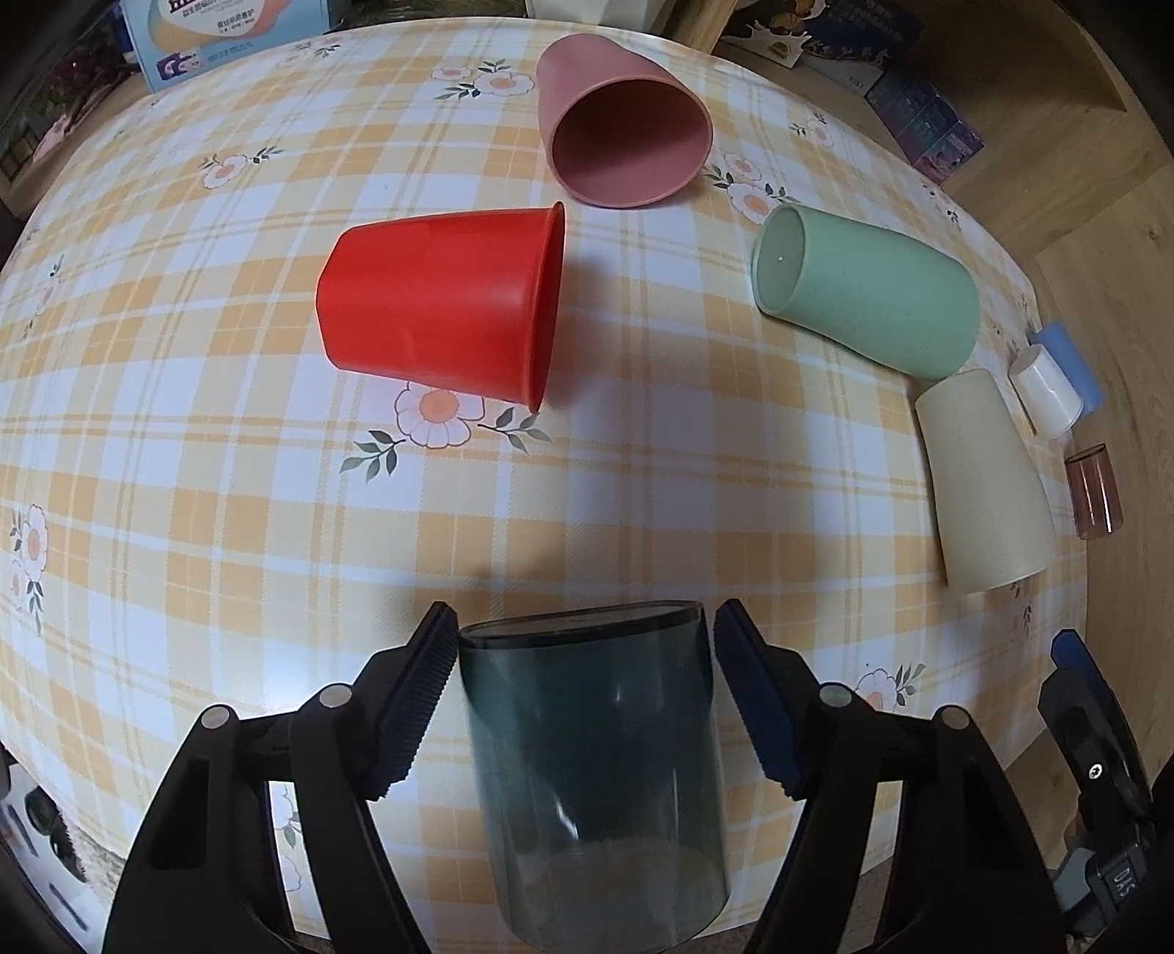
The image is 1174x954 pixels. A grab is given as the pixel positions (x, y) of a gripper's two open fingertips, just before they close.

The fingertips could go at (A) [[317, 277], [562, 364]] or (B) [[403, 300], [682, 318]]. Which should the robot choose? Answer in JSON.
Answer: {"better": "A", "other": "finger_hits_object"}

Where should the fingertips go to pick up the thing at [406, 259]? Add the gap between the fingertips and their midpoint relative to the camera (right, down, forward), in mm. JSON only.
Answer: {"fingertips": [[305, 315], [568, 294]], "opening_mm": 83, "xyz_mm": [-45, -56, 121]}

